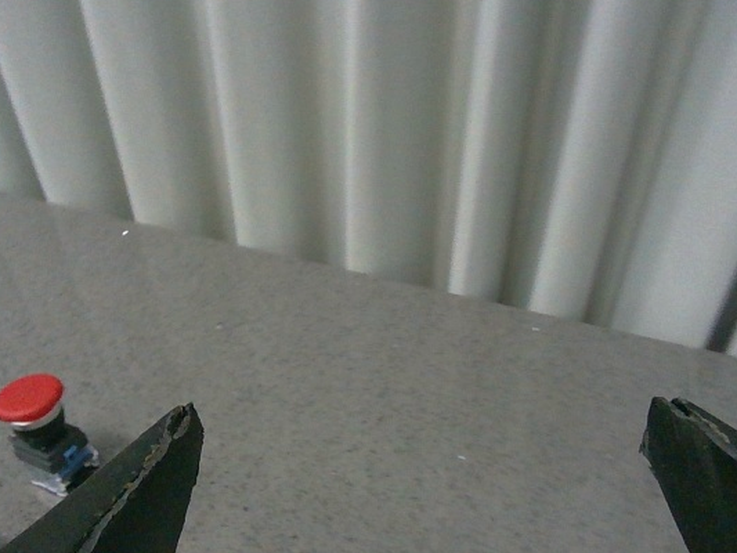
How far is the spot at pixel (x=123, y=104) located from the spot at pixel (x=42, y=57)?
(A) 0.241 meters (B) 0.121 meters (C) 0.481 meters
B
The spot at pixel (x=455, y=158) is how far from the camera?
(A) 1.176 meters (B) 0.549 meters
B
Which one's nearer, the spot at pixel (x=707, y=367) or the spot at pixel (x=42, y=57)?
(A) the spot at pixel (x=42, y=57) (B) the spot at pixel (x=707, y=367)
B
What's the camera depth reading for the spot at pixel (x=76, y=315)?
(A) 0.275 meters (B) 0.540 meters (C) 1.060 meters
B
